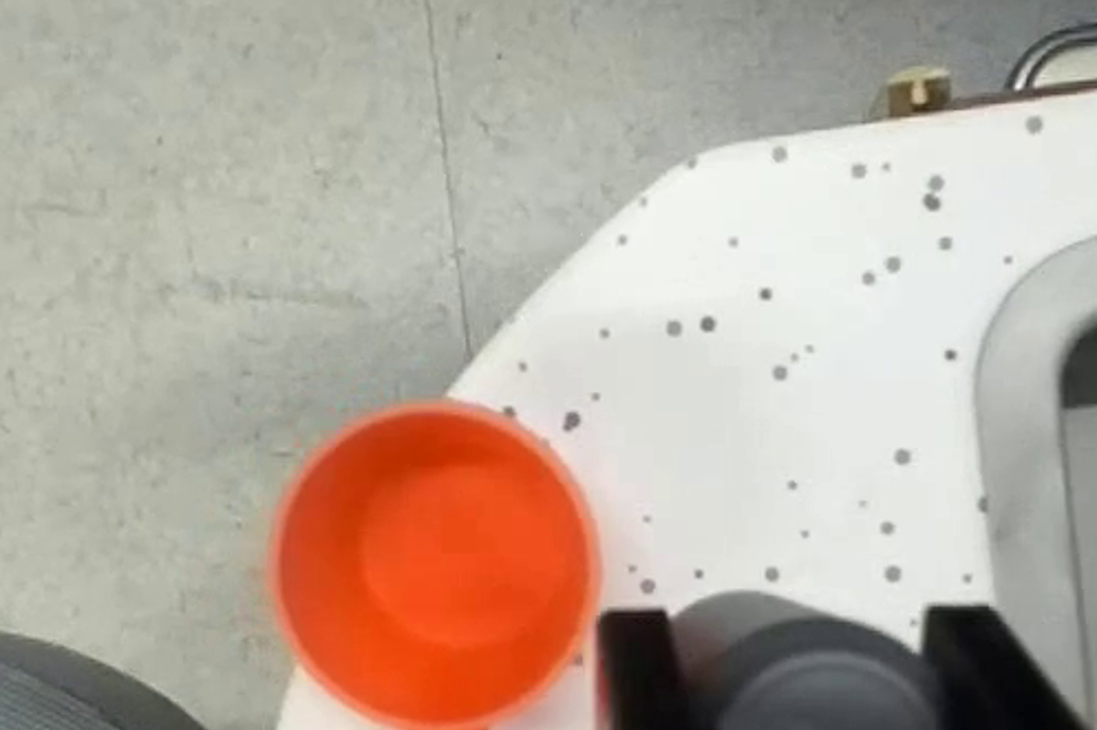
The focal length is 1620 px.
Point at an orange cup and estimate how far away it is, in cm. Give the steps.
Position in the image: (433, 532)
Edges: (303, 470), (567, 663)
Span in pixels = √((567 - 303)² + (663 - 470)²) = 327 px
Physical span ≈ 5.9 cm
Distance = focal length · physical span / span in pixels = 1620 · 5.9 / 327 = 29.2 cm
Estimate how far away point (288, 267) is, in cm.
84.3
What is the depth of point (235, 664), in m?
0.872
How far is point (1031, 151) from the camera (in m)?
0.291
